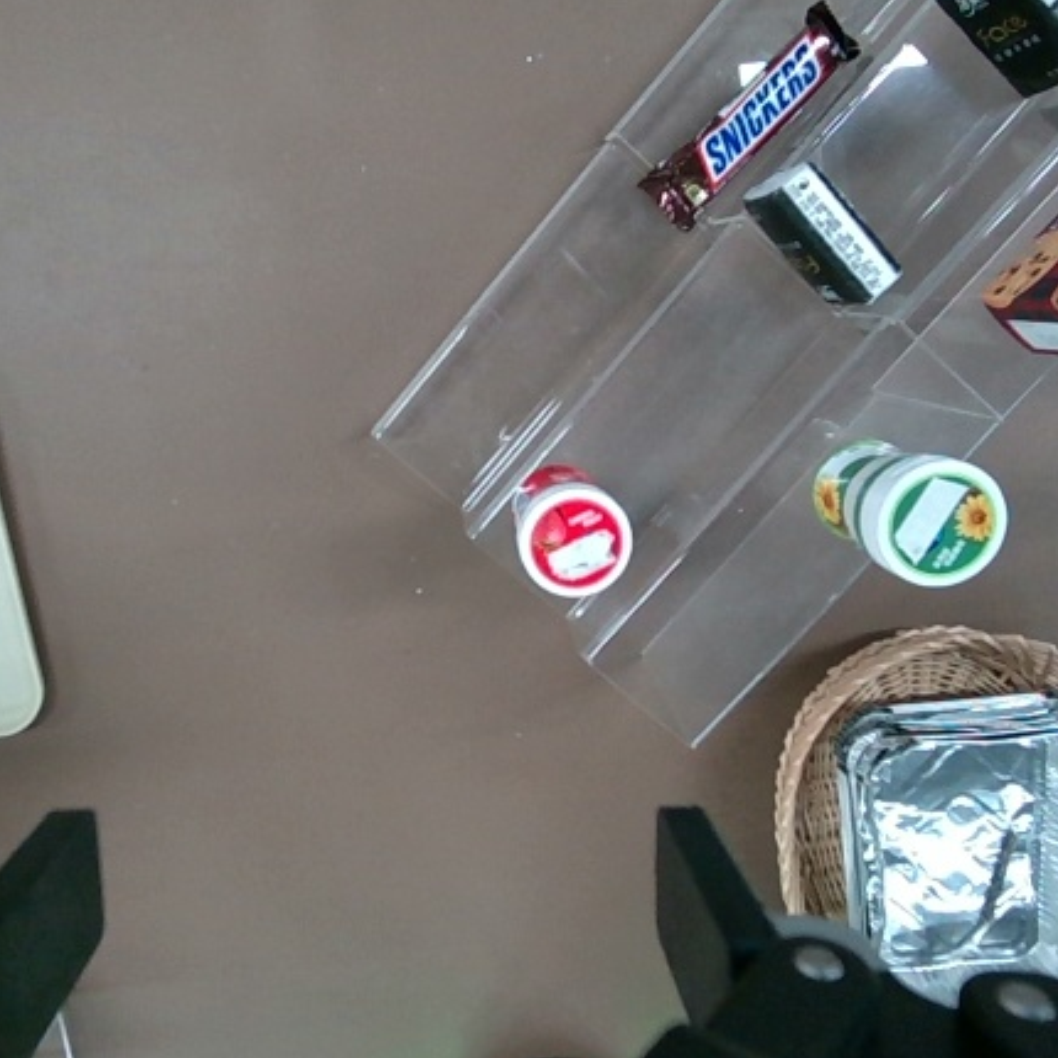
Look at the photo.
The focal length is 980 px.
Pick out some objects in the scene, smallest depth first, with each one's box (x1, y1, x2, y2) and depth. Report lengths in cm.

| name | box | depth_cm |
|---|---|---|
| white cup green lid | [846, 455, 1009, 588] | 38.8 |
| white cup red lid | [517, 480, 632, 598] | 41.2 |
| small black box | [746, 162, 901, 305] | 43.3 |
| chocolate bar | [637, 2, 861, 229] | 50.9 |

